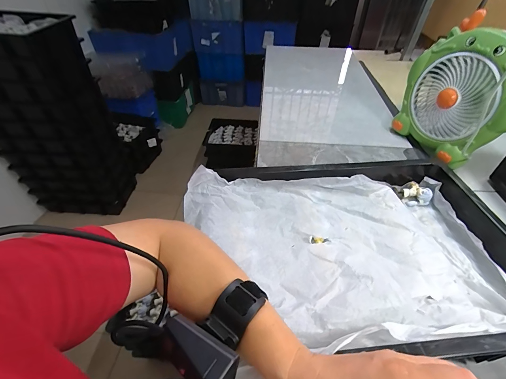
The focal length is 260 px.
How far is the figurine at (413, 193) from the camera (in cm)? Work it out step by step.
Edge pixels: (396, 194), (432, 192)
Real size ≈ 6.8 cm
Size in the image = sqrt((432 - 396)^2 + (194 - 192)^2) = 36 px
Distance from the camera = focal length * real size / size in the image = 260 * 6.8 / 36 = 49.1 cm
